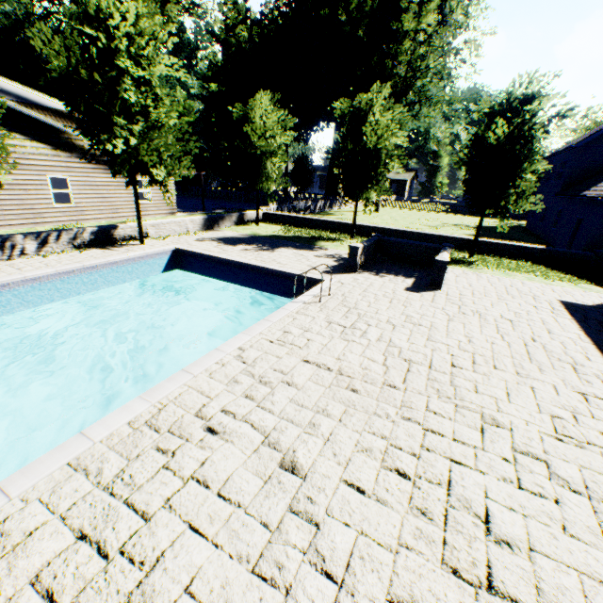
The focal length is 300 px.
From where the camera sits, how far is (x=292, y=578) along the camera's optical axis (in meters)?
2.69

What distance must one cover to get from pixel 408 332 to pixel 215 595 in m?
6.13

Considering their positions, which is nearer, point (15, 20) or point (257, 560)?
point (257, 560)

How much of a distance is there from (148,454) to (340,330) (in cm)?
466

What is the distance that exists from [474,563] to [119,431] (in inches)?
171

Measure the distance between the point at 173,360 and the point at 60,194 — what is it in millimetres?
24387

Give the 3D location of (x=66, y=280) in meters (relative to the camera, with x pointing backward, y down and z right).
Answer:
(-10.12, -0.71, -7.89)

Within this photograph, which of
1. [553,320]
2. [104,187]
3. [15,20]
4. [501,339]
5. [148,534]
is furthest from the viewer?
[15,20]

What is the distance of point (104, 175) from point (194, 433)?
19.8m

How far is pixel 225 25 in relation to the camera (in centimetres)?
3788

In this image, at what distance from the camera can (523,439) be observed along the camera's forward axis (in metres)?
4.39

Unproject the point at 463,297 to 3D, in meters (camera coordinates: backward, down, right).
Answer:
(-10.04, -0.14, 5.38)

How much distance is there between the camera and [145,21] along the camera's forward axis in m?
10.0

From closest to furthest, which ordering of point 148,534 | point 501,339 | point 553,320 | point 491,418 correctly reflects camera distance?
point 148,534 < point 491,418 < point 501,339 < point 553,320

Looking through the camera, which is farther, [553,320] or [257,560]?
[553,320]

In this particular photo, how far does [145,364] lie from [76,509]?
6.50 metres

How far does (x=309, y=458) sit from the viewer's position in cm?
386

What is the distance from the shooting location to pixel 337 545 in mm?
2959

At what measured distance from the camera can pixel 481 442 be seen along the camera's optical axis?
4.29 meters

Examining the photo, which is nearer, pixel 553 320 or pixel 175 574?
pixel 175 574

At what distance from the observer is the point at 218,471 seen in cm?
360

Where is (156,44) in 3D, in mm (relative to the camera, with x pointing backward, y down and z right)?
(-10188, -8675, -4887)

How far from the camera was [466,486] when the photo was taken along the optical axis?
3635 mm
